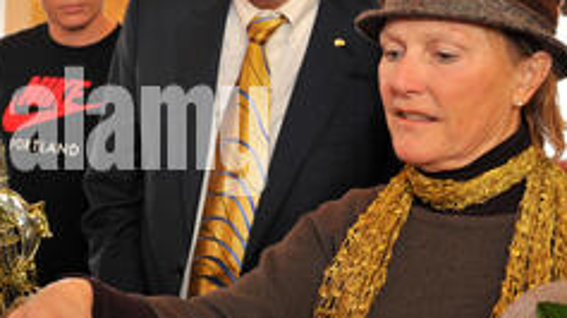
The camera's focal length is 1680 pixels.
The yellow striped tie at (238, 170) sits 2.24 m from the camera.
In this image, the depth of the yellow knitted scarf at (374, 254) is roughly 1.72 m.
